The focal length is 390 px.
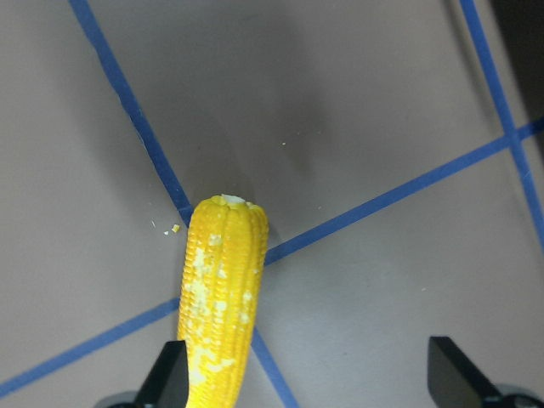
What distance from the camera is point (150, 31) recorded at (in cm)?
25.1

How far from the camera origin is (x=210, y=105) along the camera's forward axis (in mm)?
264

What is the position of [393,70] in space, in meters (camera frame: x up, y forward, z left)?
(0.094, 0.276, -0.084)

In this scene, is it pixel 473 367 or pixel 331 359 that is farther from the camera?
pixel 331 359

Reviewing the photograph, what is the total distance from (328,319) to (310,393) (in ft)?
0.206

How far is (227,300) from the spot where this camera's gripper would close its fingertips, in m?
0.086

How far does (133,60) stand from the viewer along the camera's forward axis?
252mm

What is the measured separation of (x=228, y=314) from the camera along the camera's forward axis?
239mm

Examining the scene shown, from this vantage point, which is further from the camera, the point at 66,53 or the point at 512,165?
the point at 512,165

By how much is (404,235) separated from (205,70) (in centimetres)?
18.6

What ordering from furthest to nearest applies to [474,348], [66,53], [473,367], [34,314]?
[474,348] → [34,314] → [66,53] → [473,367]

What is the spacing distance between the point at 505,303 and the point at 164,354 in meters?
0.295

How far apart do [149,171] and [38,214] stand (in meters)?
0.077

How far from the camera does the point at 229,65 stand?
10.28 inches

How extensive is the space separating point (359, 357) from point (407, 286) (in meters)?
0.068

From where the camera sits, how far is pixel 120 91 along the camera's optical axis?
0.254m

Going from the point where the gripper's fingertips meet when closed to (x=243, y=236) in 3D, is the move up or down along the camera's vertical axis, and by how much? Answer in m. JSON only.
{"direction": "up", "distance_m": 0.039}

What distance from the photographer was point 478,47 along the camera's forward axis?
0.282 meters

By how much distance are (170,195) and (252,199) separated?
2.21 inches

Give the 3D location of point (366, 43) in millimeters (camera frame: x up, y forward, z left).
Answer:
(111, 271, -64)

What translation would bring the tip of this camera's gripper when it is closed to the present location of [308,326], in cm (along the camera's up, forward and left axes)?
(-3.5, 14.0, -1.4)

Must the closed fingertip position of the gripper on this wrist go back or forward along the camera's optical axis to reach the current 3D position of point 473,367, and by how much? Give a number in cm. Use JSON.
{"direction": "back", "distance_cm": 4.0}

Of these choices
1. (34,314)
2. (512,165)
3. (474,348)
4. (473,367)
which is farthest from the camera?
(474,348)

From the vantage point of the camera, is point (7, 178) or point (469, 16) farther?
point (469, 16)

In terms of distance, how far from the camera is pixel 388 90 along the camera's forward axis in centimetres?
27.8

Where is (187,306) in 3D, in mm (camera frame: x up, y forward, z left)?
(-63, 246, 54)

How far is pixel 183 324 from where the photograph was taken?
9.87 inches
